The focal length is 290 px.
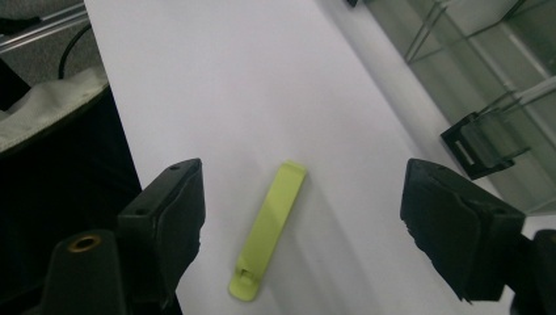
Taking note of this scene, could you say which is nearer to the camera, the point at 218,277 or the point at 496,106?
the point at 496,106

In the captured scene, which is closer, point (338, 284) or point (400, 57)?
point (338, 284)

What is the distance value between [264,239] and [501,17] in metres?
0.176

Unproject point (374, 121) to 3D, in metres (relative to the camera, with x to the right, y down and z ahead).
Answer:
(0.052, -0.019, 0.153)

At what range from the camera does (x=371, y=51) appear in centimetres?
16.5

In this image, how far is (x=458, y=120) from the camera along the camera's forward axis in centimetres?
13.9

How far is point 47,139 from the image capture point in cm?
20.2

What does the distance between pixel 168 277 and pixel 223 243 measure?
7.3 centimetres

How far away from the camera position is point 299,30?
17.2 centimetres

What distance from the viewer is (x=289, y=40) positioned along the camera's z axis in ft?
0.558

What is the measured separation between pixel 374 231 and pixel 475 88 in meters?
0.077

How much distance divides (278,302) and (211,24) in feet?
0.531

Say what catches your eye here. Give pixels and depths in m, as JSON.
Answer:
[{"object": "yellow-green clip", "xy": [269, 230], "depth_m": 0.131}]

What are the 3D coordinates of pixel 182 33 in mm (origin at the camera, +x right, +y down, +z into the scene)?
(-59, -77, 176)

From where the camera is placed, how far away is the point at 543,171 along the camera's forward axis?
0.105 metres

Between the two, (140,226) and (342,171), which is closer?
(140,226)

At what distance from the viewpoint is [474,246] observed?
63mm

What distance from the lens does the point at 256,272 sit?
0.416ft
